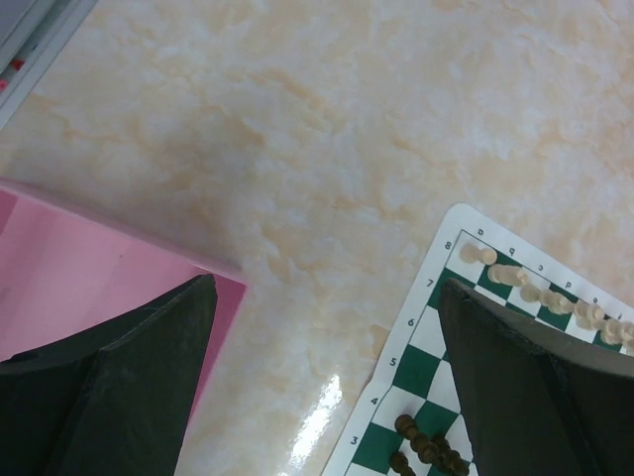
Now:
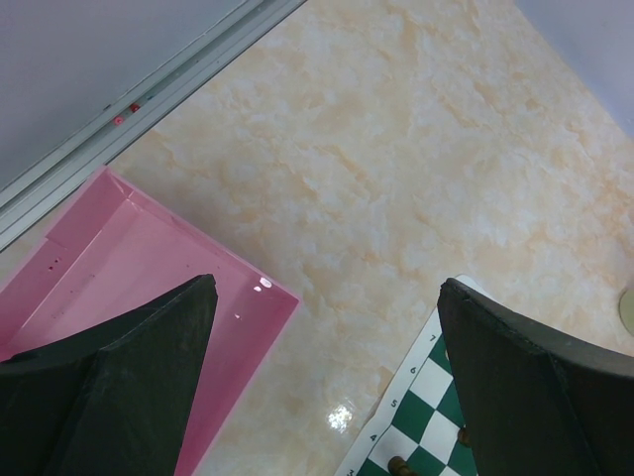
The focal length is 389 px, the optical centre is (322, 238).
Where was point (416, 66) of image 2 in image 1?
out of view
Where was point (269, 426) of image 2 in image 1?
[256, 411]
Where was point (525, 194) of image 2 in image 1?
[530, 88]
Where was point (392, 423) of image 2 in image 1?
[394, 383]
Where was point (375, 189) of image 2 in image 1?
[337, 117]
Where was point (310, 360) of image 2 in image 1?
[289, 333]
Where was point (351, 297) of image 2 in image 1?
[326, 255]
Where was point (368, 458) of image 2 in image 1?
[371, 422]
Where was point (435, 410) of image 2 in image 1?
[441, 359]
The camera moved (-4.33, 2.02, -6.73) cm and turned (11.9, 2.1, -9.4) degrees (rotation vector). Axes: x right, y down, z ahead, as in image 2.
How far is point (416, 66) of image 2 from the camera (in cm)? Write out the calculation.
Match in image 1: out of view, so can't triangulate
Estimated depth ≈ 42.9 cm
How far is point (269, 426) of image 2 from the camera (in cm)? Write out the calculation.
Match in image 1: (256, 411)
Lens distortion: small
Corrected for the turn = (256, 411) rotated by (-11.9, -2.1, 9.4) degrees = (194, 504)
Parallax in y = 504 - 426 = 78 px
Pixels from centre = 504 - 238 = 266 px
Depth = (focal length * move down - pixels from centre * move ahead) / parallax = (389 * 2.02 - 266 * (-6.73)) / 78 = (785.78 - (-1790.18)) / 78 = 2575.96 / 78 = 33.0 cm
